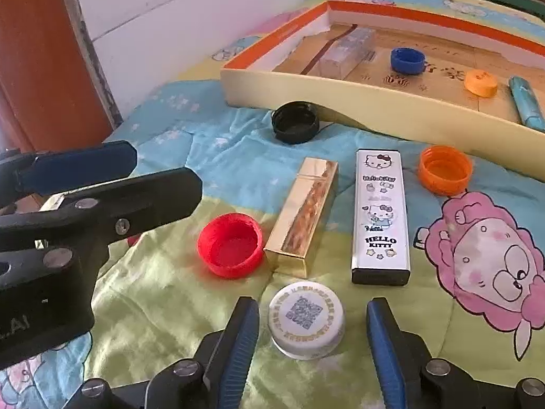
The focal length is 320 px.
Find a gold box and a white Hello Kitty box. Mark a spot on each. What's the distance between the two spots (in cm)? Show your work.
Gold box: at (303, 214), depth ≈ 14.2 cm
White Hello Kitty box: at (380, 217), depth ≈ 14.7 cm
Difference across the image ≈ 3.5 cm
Depth difference = 14.7 - 14.2 = 0.5 cm
Distance = √(difference across the image² + depth difference²) = √(3.5² + 0.5²) = 3.5 cm
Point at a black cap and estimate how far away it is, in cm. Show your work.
Location: (295, 121)
Edges: (272, 128), (319, 118)
Span in the image = √((319 - 272)² + (128 - 118)²) = 48 px
Real span ≈ 3.1 cm
Depth = focal length × real span / span in the image = 320 × 3.1 / 48 = 20.7 cm
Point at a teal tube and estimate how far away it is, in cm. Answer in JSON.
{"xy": [529, 106], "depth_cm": 20.3}
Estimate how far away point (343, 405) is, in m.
0.105
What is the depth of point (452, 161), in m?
0.174
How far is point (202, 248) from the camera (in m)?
0.143
